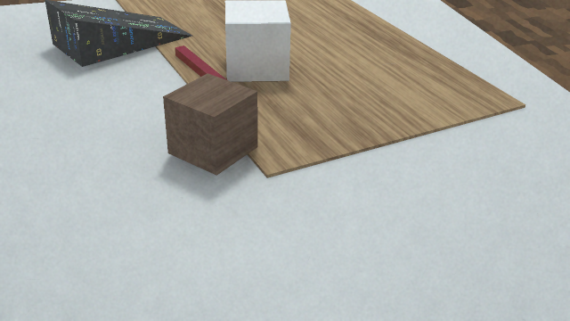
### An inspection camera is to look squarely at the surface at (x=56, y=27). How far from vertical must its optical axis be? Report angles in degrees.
90 deg

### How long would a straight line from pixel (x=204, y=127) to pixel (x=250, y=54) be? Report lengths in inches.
5.3 inches

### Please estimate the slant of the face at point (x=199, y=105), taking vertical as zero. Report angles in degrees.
89 deg

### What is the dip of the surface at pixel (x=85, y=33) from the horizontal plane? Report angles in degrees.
90 deg

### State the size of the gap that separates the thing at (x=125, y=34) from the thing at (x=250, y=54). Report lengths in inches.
2.3 inches

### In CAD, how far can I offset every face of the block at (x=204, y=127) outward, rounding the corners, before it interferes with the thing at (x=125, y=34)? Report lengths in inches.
6.0 inches

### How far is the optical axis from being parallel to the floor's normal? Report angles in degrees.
57 deg

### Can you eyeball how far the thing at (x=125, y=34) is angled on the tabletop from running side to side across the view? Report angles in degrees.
40 deg

